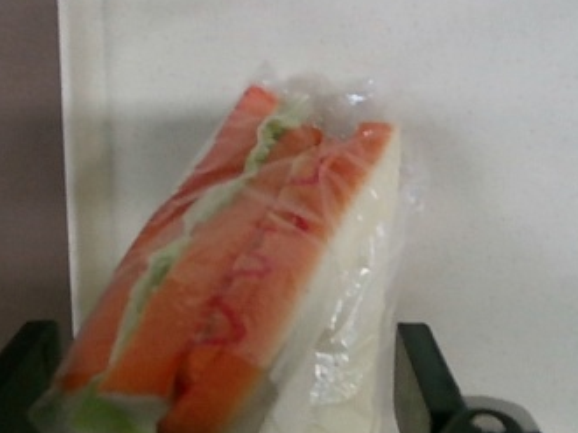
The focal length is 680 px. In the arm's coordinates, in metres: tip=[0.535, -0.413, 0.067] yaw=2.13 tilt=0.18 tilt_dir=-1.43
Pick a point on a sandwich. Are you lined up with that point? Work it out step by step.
Sandwich: at (246, 300)
Going straight down, the gripper lands at: (232, 342)
Offset right in the image: about 0.009 m
Offset up in the image: about 0.019 m
Image right, in the arm's axes = (cos(yaw), sin(yaw)) = (cos(2.13), sin(2.13)) = (-0.531, 0.848)
Image up, in the arm's axes = (-sin(yaw), cos(yaw)) = (-0.848, -0.531)
Move = offset right * image right + offset up * image up = 0.009 * (-0.531, 0.848) + 0.019 * (-0.848, -0.531) = (-0.021, -0.002) m
Target = tip + move = (0.535, -0.413) + (-0.021, -0.002) = (0.514, -0.415) m
Distance to move = sqrt((-0.021)^2 + (-0.002)^2) = 0.021 m
Lined up (within 0.02 m)? 0.021 >= 0.02, so no
